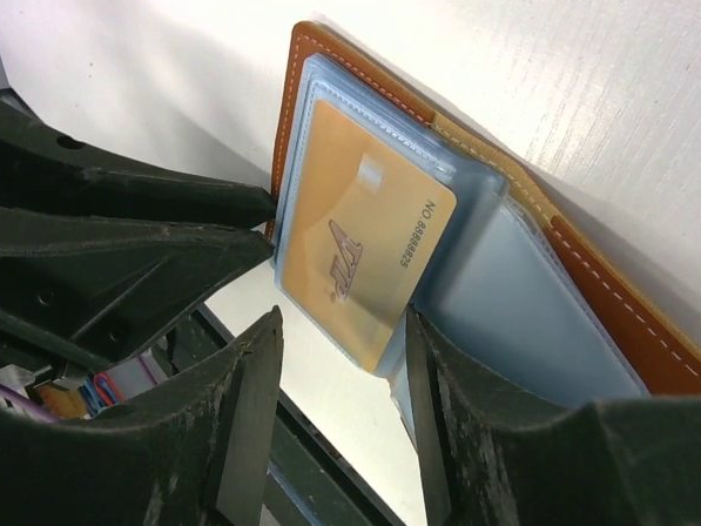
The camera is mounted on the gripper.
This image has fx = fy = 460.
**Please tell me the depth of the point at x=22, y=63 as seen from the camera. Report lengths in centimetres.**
About 41.9 centimetres

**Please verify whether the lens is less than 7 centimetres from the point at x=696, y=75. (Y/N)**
N

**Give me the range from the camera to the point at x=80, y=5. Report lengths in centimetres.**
About 27.7 centimetres

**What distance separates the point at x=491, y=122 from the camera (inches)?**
About 4.6 inches

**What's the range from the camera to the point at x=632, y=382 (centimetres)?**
About 10.4 centimetres

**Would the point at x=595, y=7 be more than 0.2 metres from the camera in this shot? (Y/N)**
N

